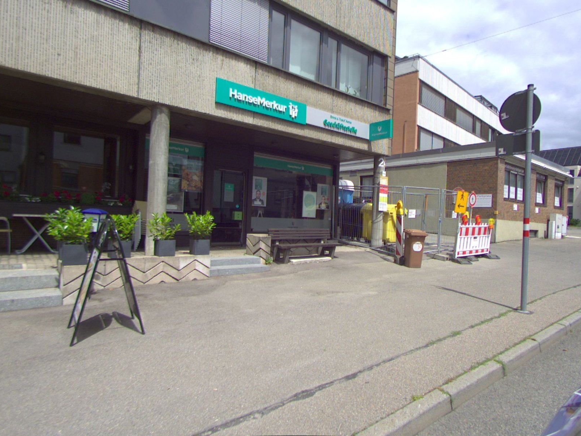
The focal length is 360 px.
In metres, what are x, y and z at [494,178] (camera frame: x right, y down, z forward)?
(9.61, -1.79, 16.80)

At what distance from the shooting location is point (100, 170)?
10879 mm

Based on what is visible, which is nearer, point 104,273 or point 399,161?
point 104,273

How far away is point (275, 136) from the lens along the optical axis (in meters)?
9.52

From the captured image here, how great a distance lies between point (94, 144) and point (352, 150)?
7769 mm

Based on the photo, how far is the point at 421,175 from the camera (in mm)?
19803

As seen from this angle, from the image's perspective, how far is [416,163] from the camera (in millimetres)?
20043

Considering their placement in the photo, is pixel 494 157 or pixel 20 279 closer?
pixel 20 279

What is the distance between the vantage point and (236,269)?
289 inches

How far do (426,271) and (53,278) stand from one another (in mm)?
7265

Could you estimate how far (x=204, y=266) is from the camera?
661 centimetres

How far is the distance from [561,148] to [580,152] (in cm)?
318

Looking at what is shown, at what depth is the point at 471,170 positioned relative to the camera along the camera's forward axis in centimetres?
1765

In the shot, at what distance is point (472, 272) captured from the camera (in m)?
8.24

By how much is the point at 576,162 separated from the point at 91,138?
66.9m

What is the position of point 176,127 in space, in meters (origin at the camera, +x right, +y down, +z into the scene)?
(-2.85, -2.17, 9.05)

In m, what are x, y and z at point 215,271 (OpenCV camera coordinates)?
(-1.45, 0.99, 6.98)

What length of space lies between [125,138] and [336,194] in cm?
683

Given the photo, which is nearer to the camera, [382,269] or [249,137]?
[382,269]

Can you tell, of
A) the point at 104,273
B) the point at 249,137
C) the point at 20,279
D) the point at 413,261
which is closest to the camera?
the point at 20,279

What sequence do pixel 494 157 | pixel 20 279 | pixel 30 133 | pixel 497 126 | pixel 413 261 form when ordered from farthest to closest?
pixel 497 126 > pixel 494 157 > pixel 413 261 > pixel 30 133 > pixel 20 279

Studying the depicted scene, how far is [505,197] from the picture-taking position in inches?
669

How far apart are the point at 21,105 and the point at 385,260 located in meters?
8.90
